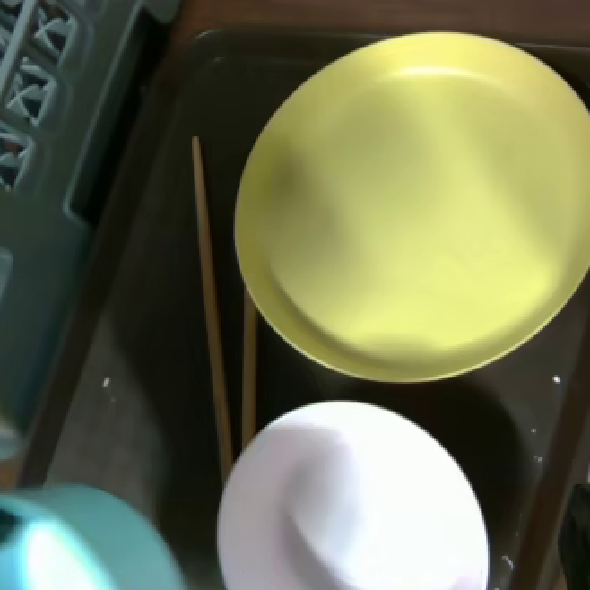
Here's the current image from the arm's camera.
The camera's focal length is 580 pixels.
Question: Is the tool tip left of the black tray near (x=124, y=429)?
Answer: No.

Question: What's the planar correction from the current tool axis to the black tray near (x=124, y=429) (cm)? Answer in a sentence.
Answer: To center the black tray near (x=124, y=429) on the tool axis, the gripper moves 8.8 cm to the left and 13.8 cm down.

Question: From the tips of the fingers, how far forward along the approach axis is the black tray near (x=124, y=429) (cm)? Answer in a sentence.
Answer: The approach-axis offset between the TCP and the black tray near (x=124, y=429) is 22.5 cm.

